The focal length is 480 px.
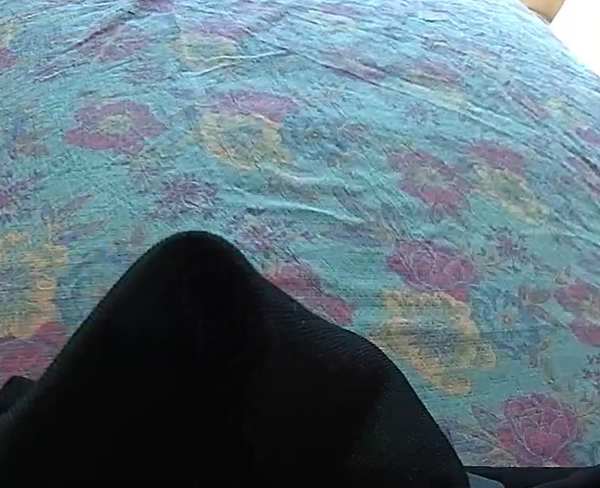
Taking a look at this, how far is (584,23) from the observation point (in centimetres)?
181.0

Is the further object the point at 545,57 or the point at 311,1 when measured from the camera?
the point at 545,57

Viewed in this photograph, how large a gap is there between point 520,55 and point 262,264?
715 mm

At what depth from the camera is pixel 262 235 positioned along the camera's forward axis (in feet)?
0.993

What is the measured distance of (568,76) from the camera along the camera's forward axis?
0.770m

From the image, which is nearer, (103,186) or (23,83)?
(103,186)

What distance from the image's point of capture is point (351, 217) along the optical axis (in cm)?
33.5

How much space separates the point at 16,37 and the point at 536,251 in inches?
21.91

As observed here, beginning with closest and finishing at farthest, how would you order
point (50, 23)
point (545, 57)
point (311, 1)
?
point (50, 23)
point (311, 1)
point (545, 57)

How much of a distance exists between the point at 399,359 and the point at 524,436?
3.64 inches

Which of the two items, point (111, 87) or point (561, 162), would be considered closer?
point (111, 87)

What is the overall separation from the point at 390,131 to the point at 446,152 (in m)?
0.057

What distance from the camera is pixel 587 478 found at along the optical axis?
19.4cm

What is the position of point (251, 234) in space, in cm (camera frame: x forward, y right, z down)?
(30.1, -3.1, -0.7)

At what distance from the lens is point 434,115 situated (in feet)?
1.561

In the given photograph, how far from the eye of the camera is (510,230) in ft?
1.244

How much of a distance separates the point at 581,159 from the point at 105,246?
54.8 centimetres

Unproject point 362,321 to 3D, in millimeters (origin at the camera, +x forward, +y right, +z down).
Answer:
(277, 36, 45)

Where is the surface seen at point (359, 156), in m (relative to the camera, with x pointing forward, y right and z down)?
(0.389, 0.048, -0.073)

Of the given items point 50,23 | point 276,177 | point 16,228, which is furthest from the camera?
point 50,23

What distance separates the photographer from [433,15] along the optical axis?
734mm

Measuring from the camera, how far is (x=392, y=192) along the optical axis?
367 mm

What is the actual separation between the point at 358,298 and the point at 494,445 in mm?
120
